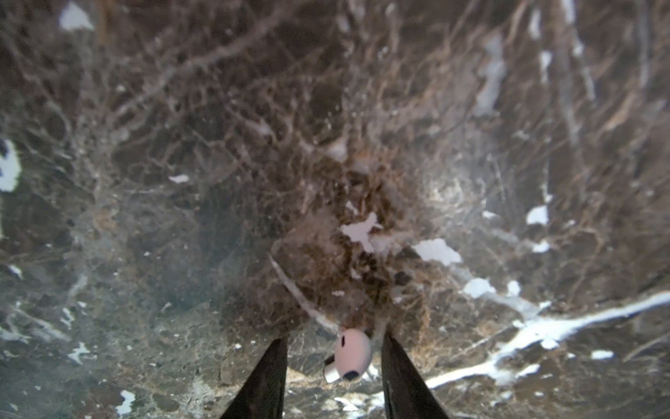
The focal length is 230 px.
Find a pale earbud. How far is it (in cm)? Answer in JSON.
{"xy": [347, 364], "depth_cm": 8.1}
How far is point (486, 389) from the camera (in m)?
0.10
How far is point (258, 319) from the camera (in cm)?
9.7
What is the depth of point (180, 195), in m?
0.07
